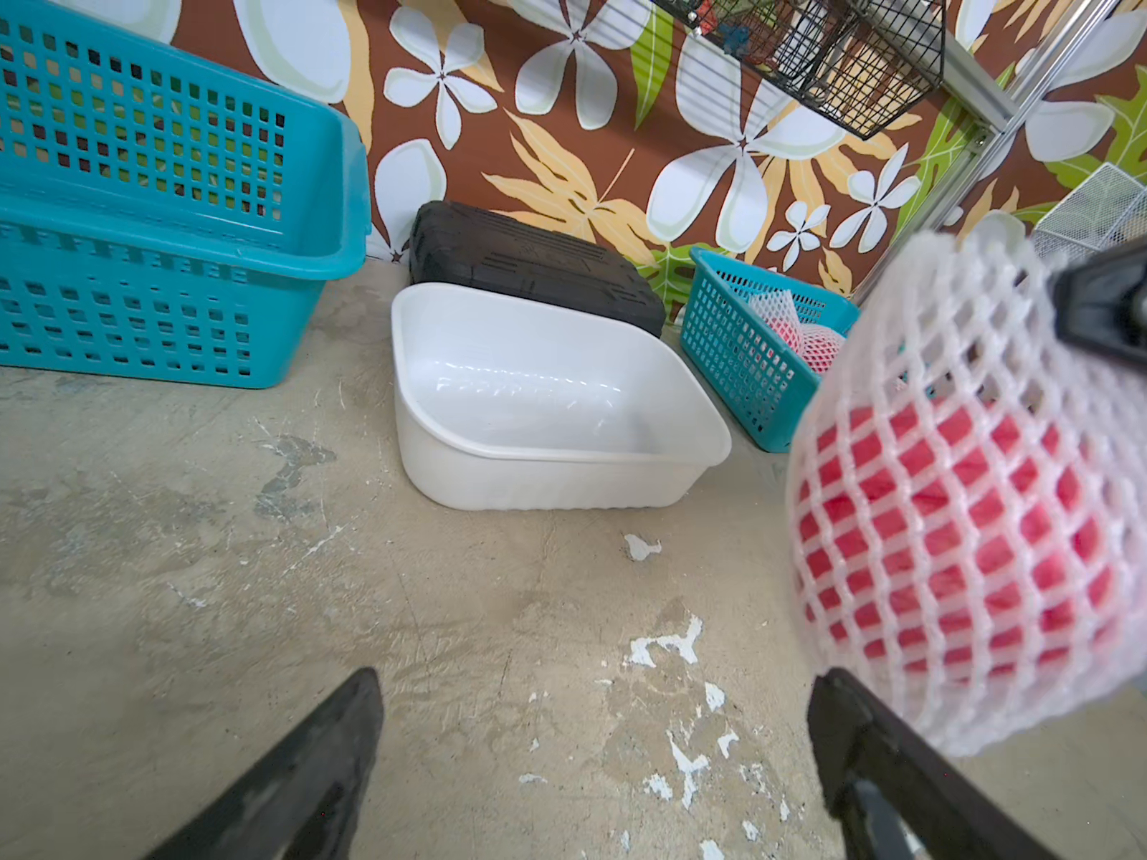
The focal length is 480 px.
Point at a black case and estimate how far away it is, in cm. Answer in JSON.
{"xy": [472, 249], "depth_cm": 40.9}
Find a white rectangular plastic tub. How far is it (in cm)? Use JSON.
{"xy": [549, 410], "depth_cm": 40.6}
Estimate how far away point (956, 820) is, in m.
0.061
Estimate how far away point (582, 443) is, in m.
0.393
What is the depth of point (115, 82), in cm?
33.8
